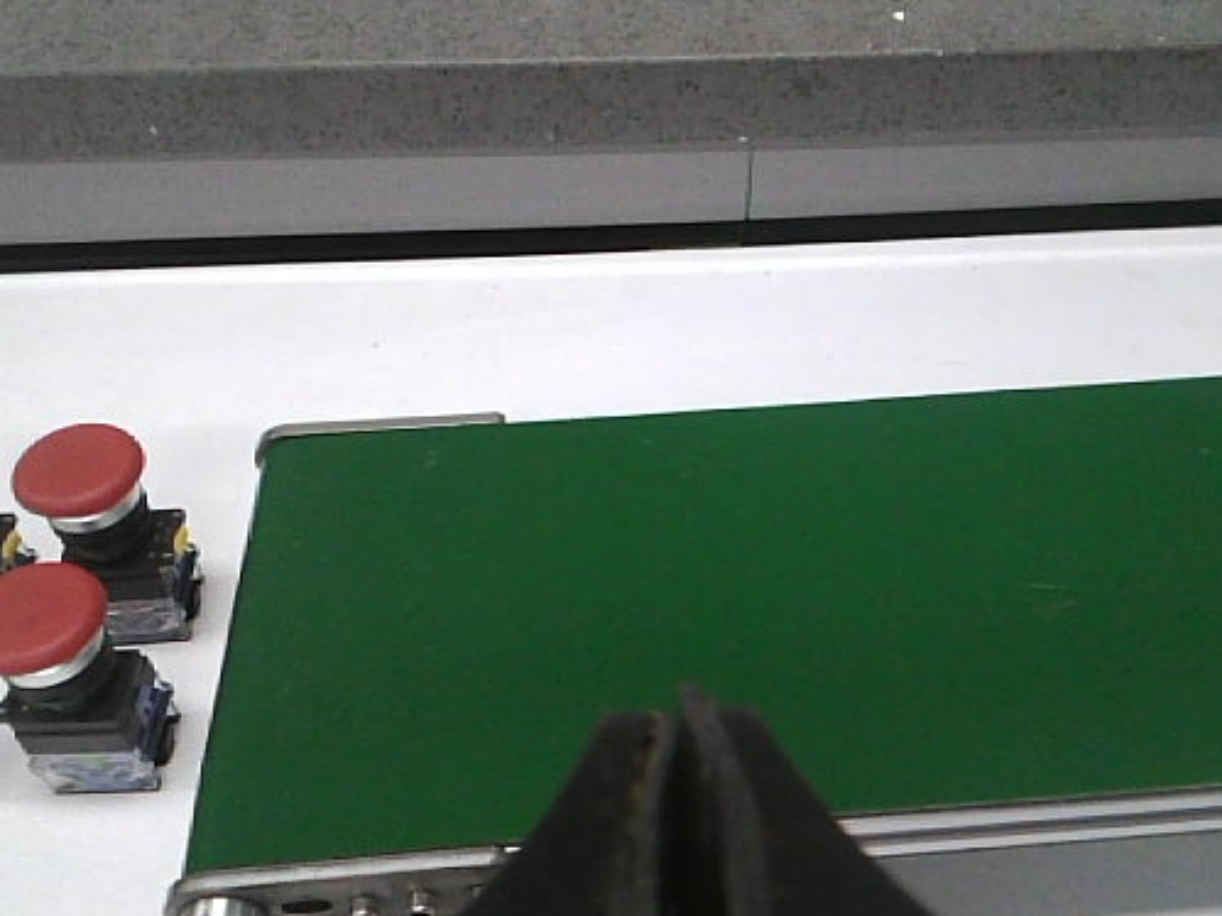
true width of the red button at (82, 469) (millimetres): 37
the red button at (82, 469) distance from viewpoint (millimetres): 369
